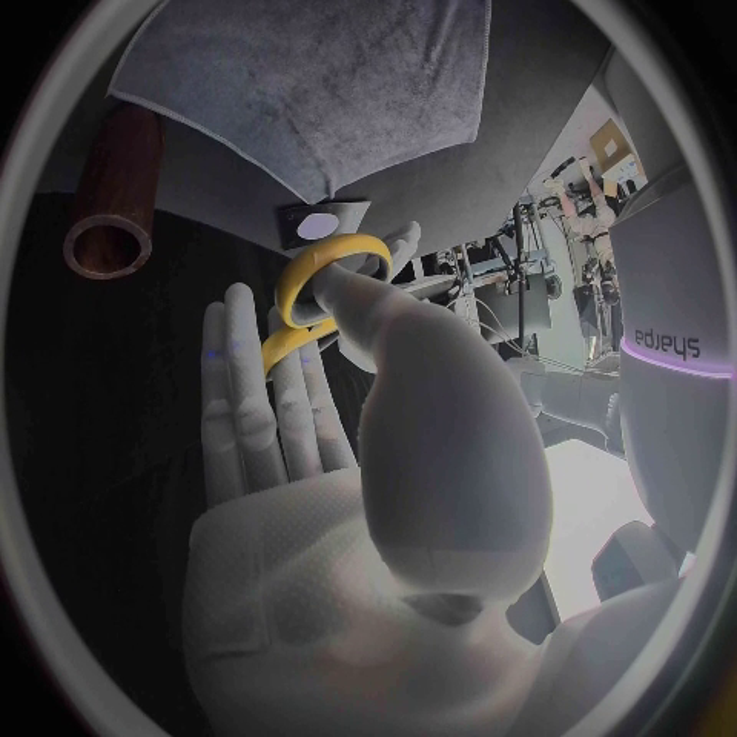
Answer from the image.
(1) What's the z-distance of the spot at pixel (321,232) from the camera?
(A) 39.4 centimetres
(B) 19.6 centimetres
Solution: A
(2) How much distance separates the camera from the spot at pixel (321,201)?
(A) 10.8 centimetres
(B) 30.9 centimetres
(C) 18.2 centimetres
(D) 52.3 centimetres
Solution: B
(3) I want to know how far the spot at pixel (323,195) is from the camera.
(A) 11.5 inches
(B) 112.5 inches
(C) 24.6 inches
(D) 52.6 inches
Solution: A
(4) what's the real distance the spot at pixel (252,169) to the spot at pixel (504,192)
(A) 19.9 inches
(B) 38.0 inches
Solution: A
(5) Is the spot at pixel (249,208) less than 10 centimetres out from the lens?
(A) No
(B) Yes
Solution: A
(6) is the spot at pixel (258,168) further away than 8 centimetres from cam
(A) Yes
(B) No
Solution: A
